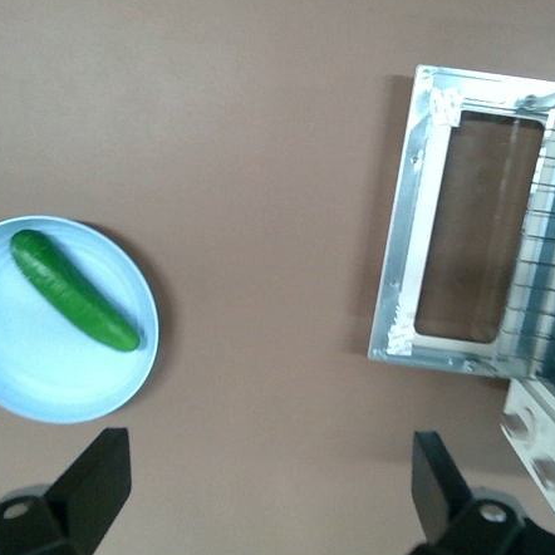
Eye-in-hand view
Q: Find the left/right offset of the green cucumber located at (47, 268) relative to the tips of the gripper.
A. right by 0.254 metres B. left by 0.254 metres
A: B
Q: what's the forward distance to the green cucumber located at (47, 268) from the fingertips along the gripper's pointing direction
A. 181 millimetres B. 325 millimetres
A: B
